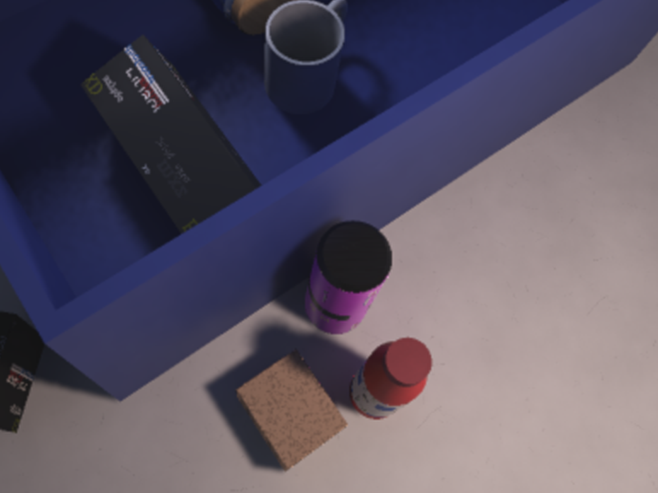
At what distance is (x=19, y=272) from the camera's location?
0.37m

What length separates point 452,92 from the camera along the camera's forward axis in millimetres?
435

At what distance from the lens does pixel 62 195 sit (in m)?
0.61

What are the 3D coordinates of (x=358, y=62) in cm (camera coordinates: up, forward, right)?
(18.5, 69.4, 3.0)

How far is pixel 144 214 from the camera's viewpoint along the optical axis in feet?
2.02

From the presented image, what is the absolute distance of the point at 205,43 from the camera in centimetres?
68.4

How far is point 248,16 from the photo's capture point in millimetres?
646

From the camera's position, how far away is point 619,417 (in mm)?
601

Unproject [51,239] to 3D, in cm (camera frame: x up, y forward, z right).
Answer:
(0.6, 60.0, -24.2)

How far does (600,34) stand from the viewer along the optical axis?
549mm
